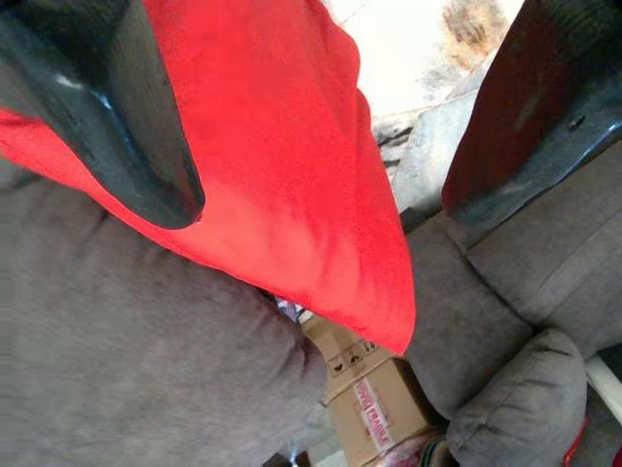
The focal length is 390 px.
* **camera depth of the surface at (218,246):** 0.213 m
* **nearer the camera, the surface at (101,390) or the surface at (390,225):** the surface at (101,390)
* **the surface at (223,422) observed depth:** 0.243 m
* **excess range of the surface at (316,288) relative to the surface at (510,109):** 0.204 m
* **distance camera to the surface at (268,310):** 0.278 m
* **Distance (the surface at (101,390), the surface at (218,246)):** 0.100 m
